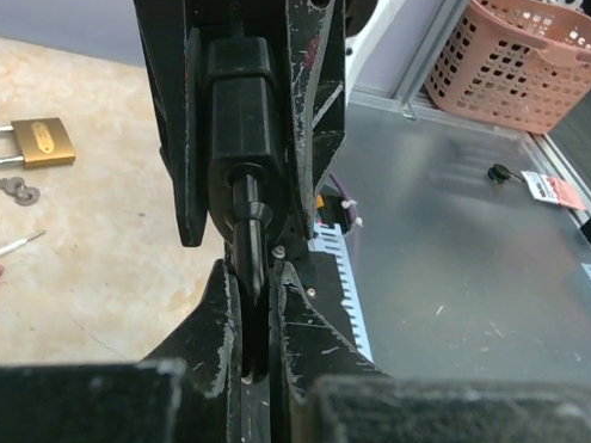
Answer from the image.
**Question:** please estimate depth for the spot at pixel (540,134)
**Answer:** approximately 92.8 cm

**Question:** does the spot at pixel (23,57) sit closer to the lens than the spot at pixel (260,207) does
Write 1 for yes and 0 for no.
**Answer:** 0

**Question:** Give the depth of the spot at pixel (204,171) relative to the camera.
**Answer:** approximately 16.4 cm

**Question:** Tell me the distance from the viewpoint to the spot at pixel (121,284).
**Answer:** approximately 44.5 cm

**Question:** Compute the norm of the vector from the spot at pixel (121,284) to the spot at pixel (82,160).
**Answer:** approximately 16.7 cm

